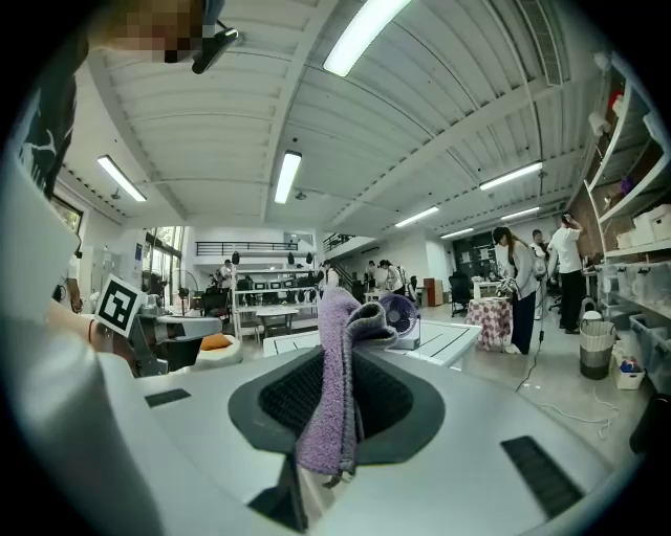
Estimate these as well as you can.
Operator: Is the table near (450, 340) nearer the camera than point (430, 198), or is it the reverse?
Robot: The table near (450, 340) is closer.
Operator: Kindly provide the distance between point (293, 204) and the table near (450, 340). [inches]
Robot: Just about 146.1 inches.
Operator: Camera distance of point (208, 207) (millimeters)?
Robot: It's 2864 millimeters away.
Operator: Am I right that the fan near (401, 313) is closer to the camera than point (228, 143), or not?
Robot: yes
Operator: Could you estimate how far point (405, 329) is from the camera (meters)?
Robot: 0.501 meters from the camera.
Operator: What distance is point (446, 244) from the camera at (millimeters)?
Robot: It's about 5435 millimeters away.
